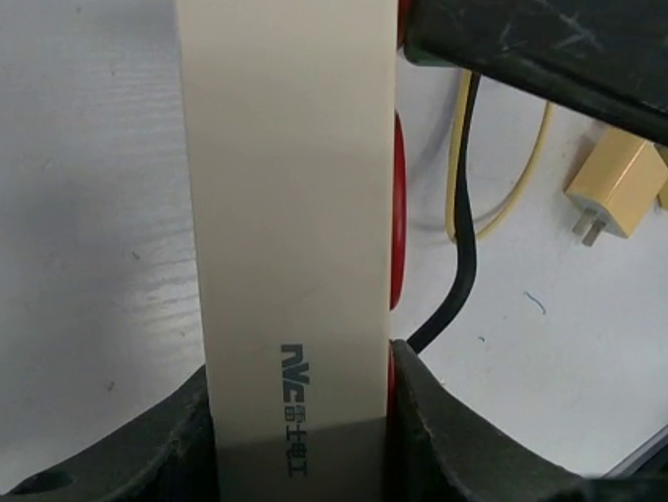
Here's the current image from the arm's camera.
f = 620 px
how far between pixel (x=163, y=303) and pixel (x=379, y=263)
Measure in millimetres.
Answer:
123mm
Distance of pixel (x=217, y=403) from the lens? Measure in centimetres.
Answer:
9cm
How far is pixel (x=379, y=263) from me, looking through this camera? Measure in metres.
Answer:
0.09m
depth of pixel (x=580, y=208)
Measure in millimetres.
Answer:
330mm
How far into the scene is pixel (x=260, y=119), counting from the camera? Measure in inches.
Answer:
3in
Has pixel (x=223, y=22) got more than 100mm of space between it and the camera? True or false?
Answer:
false
